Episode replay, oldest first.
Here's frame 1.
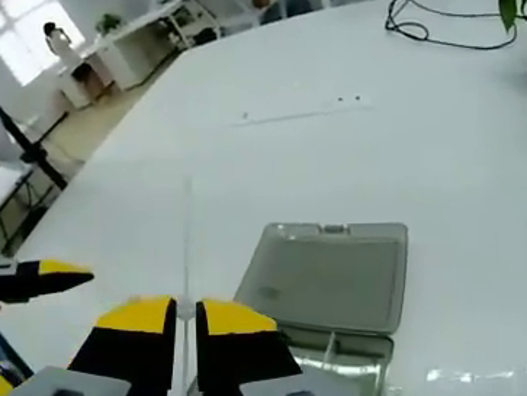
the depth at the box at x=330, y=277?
29.7 centimeters
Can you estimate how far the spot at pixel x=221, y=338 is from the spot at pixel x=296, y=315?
21.0 centimeters
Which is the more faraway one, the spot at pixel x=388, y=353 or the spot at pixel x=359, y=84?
The spot at pixel x=359, y=84
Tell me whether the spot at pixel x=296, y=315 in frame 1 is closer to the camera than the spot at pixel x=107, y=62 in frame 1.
Yep
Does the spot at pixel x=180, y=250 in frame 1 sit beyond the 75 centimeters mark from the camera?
Nope
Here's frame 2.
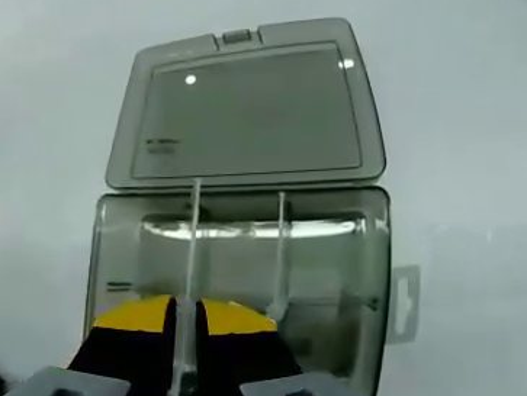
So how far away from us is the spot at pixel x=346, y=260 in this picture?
17.8 centimeters
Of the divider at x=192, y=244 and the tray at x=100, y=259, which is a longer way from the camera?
The divider
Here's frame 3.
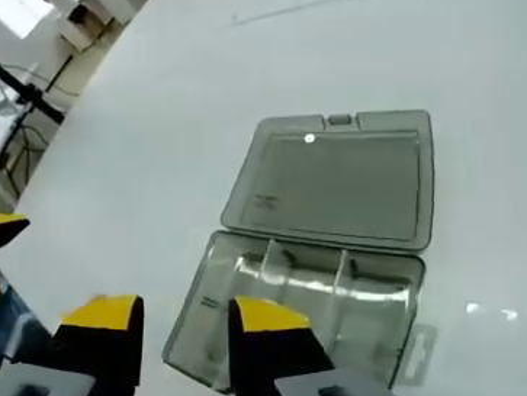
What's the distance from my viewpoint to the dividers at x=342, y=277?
19.8 centimeters
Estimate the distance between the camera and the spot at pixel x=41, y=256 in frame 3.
41.6 centimeters
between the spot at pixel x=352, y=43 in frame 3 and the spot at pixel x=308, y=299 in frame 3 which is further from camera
The spot at pixel x=352, y=43 in frame 3
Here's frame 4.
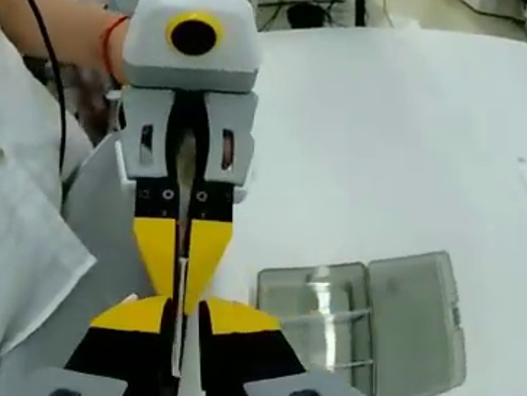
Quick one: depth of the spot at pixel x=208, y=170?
16.0 centimeters
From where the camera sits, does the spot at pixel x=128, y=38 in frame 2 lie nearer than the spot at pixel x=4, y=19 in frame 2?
Yep
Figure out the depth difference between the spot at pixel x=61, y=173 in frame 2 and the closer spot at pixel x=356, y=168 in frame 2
7.2 centimeters
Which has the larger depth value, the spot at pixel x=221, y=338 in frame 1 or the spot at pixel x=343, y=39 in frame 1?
The spot at pixel x=343, y=39 in frame 1
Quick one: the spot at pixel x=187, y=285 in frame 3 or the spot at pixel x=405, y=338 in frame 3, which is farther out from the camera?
The spot at pixel x=187, y=285 in frame 3
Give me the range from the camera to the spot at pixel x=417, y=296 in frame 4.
30.6 centimeters
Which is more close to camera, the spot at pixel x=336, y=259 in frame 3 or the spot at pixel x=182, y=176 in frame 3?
The spot at pixel x=336, y=259 in frame 3
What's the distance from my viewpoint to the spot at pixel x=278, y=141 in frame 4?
48.3 centimeters
